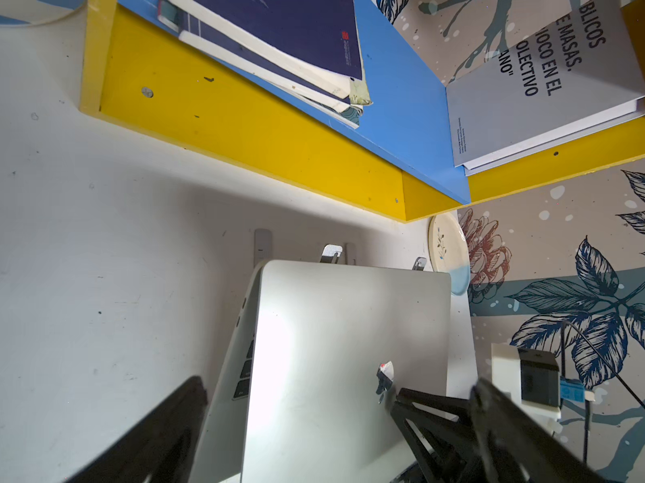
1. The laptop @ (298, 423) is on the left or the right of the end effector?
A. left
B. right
A. left
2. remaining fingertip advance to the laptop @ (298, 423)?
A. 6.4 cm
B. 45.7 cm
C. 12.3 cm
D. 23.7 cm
A. 6.4 cm
